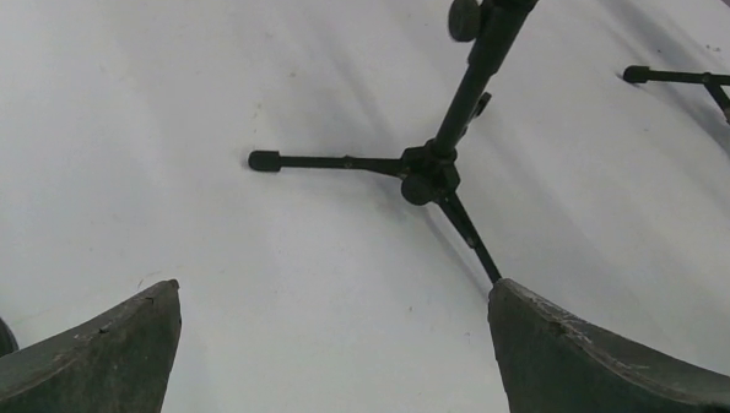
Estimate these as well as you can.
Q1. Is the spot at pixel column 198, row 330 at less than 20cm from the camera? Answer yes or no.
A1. no

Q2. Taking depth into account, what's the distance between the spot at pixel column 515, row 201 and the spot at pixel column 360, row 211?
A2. It's about 0.123m.

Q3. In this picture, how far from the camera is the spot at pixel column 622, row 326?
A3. 0.356m or so.

